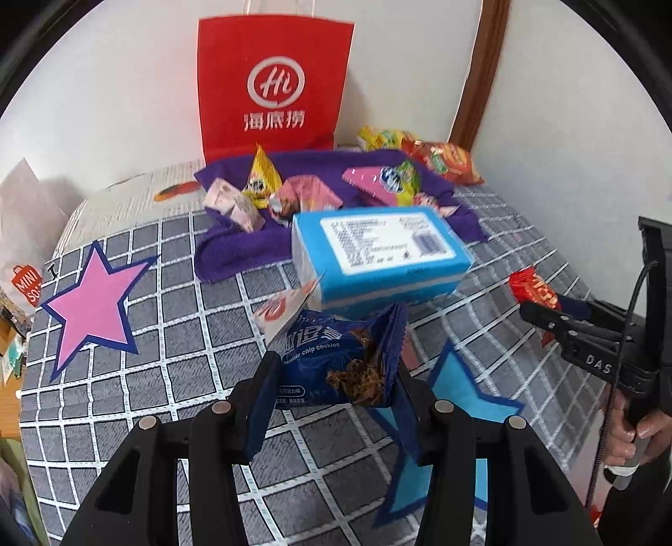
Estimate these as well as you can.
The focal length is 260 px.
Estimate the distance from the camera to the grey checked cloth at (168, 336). about 18.9 centimeters
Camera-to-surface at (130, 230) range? about 25.0 centimeters
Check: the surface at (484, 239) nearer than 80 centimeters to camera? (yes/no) yes
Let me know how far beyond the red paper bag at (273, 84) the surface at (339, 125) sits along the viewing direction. about 21.6 centimeters
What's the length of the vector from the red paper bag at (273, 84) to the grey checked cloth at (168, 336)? about 35.0 centimeters
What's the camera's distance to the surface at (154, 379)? about 16.2 centimeters
